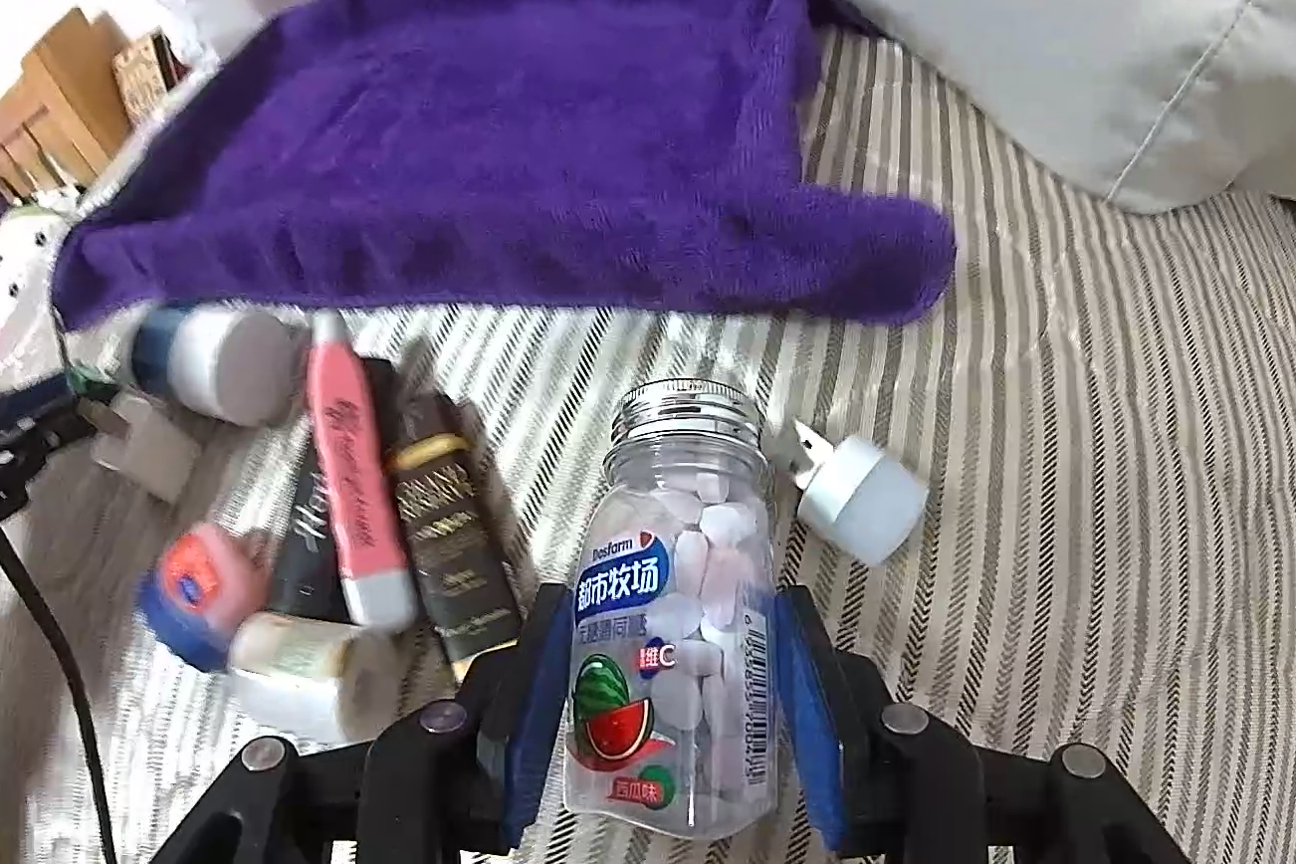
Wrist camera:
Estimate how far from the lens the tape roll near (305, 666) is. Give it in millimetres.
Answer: Maybe 102 mm.
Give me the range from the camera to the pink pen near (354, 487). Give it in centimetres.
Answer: Roughly 13.3 cm.
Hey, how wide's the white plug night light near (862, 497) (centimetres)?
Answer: roughly 2.2 cm
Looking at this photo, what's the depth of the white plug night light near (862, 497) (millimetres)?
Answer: Somewhere near 119 mm.
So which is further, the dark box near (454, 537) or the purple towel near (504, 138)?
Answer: The purple towel, I'd say.
